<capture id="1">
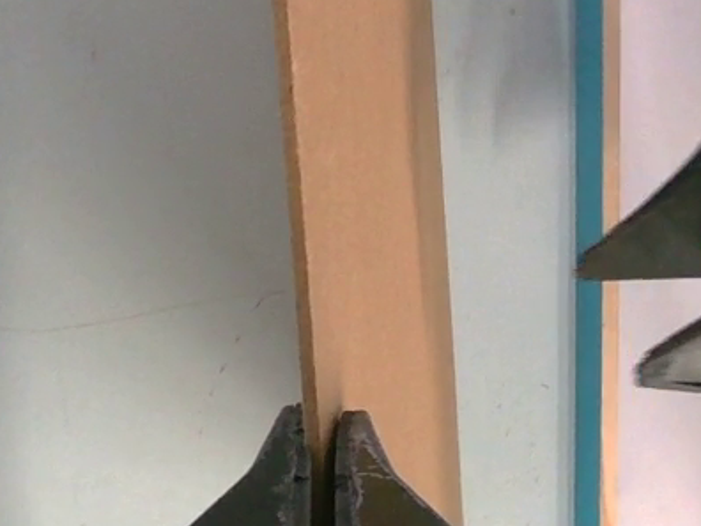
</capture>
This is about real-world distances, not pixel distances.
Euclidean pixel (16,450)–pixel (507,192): 281 millimeters
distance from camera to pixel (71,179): 310 millimeters
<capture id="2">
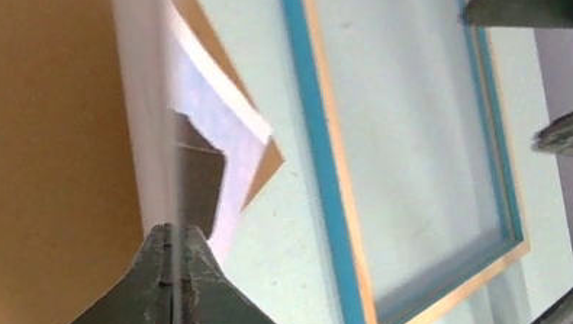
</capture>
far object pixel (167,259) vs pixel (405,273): Pixel (405,273)
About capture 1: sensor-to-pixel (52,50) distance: 304 millimeters
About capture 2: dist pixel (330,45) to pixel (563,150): 280 millimeters
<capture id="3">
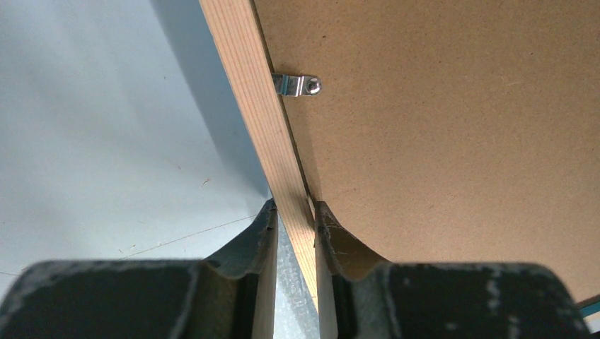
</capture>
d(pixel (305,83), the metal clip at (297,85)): 4 millimeters
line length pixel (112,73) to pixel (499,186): 210 millimeters
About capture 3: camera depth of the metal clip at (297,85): 124 millimeters
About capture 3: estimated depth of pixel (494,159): 173 millimeters
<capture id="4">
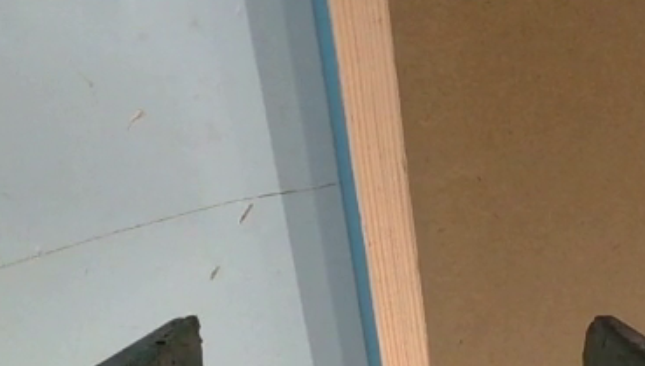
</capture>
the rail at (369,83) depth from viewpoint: 196 millimeters
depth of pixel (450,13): 198 millimeters
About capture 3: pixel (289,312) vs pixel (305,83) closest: Pixel (305,83)
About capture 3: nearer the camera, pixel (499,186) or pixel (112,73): Pixel (112,73)
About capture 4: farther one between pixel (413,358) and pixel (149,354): Pixel (413,358)
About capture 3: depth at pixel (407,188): 169 millimeters
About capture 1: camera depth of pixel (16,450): 301 millimeters
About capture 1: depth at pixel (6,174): 297 millimeters
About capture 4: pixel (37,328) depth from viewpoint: 210 millimeters
